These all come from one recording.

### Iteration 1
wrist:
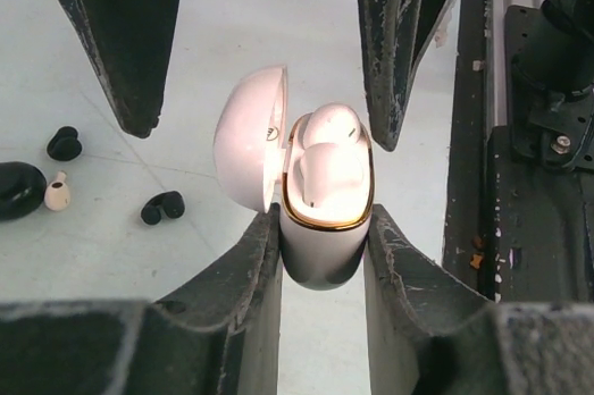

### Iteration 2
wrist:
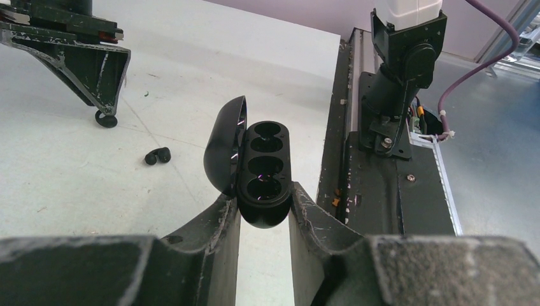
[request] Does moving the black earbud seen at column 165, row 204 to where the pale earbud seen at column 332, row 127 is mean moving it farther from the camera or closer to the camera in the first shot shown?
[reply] closer
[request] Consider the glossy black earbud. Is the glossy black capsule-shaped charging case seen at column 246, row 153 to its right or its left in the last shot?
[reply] right
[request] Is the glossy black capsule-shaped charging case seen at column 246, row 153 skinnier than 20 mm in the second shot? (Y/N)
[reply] N
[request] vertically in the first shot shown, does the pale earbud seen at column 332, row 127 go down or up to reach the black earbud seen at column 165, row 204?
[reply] down
